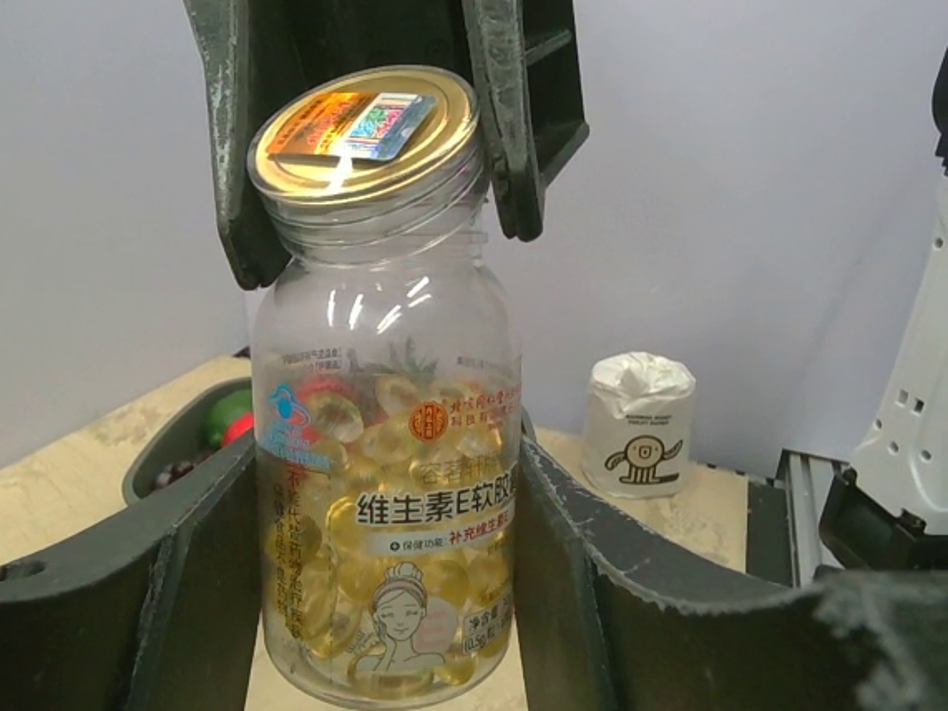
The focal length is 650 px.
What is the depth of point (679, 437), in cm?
61.3
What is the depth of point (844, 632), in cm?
3.5
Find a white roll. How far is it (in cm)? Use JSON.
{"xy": [640, 394], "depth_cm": 59.7}
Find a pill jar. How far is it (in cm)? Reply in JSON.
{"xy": [386, 348], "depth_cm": 10.2}
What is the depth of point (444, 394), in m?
0.104
